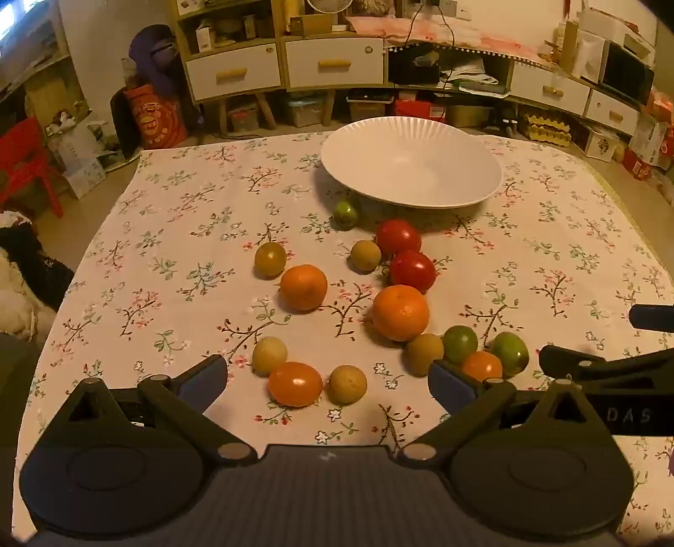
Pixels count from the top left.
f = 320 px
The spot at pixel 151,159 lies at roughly 42.9 cm from the camera.
